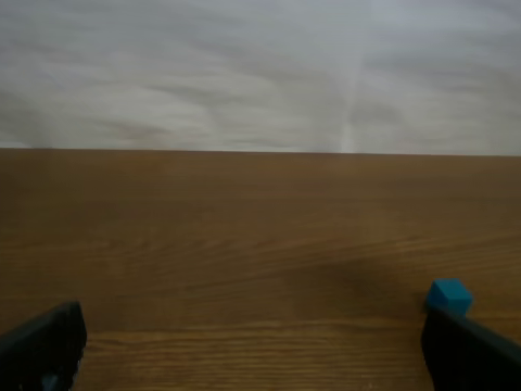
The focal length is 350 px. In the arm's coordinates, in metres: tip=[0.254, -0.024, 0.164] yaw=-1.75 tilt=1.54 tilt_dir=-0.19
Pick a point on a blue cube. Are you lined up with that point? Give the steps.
Blue cube: pixel (448, 295)
Going straight down, the gripper lands: below the picture
Gap right in the picture ≈ 0.182 m
Gap up in the picture ≈ 0.180 m
Picture right, in the arm's axes = (cos(yaw), sin(yaw)) = (cos(-1.75), sin(-1.75)) = (-0.178, -0.984)
Picture up, in the arm's axes = (-sin(yaw), cos(yaw)) = (0.984, -0.178)
Move = gap right × picture right + gap up × picture up = 0.182 × (-0.178, -0.984) + 0.180 × (0.984, -0.178) = (0.145, -0.211) m
New position = tip + move = (0.254, -0.024) + (0.145, -0.211) = (0.399, -0.235) m
Length of the move = √(0.145² + (-0.211)²) = 0.256 m
Lined up (within 0.02 m)? 0.256 ≥ 0.02, so no
